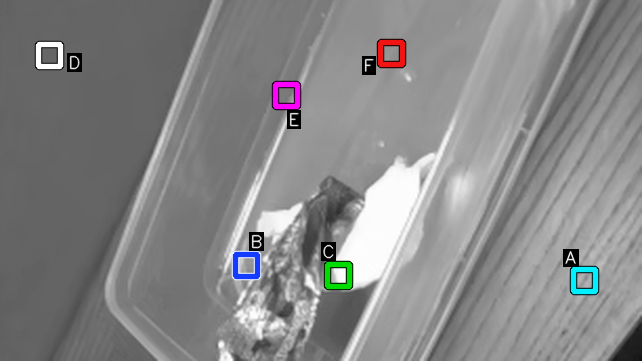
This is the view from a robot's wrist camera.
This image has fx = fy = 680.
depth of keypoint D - 18.8 inches
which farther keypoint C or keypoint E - keypoint E
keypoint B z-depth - 19.9 inches
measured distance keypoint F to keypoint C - 6.1 inches
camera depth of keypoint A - 15.0 inches
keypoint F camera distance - 18.2 inches
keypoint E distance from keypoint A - 9.5 inches
